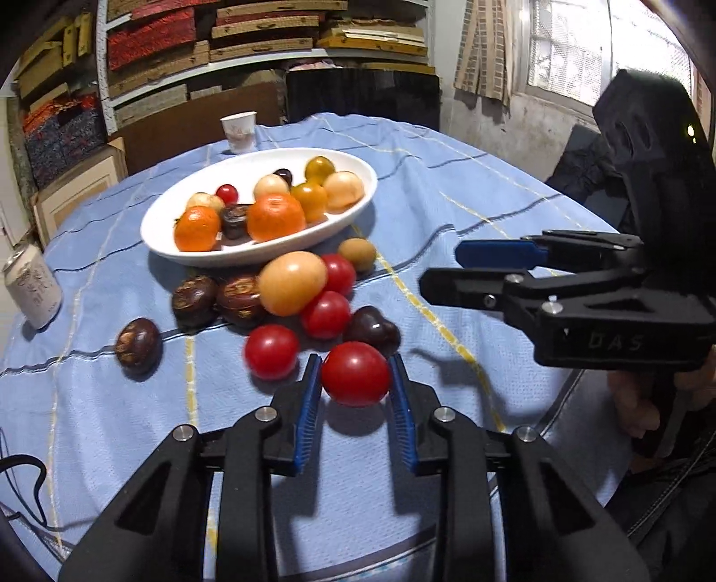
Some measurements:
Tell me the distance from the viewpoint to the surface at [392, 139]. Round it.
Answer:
45 cm
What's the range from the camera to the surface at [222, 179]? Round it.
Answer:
32 cm
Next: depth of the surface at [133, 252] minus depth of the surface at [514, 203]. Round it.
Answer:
-7 cm
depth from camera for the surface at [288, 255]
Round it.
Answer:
15 cm
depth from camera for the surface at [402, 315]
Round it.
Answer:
18 cm
